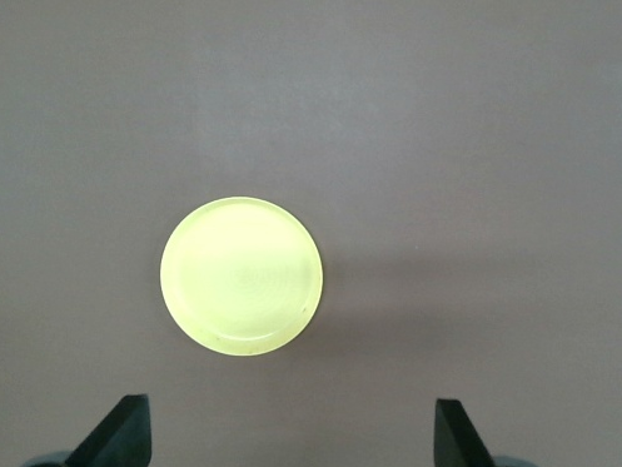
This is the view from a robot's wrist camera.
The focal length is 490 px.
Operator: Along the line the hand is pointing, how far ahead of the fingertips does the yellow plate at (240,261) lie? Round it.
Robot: about 40 cm
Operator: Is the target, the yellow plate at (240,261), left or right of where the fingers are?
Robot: left
